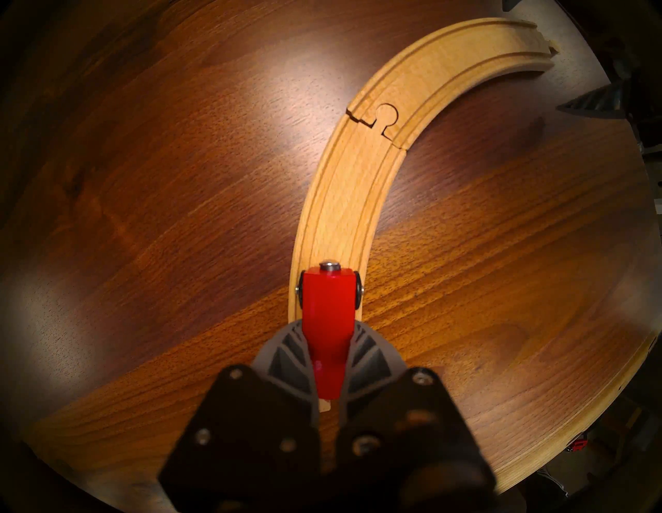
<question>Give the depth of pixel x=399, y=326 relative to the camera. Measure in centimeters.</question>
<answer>14.9</answer>
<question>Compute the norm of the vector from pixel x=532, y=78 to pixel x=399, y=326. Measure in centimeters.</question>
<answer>19.4</answer>
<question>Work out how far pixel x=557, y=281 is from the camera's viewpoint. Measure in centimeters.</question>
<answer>15.0</answer>
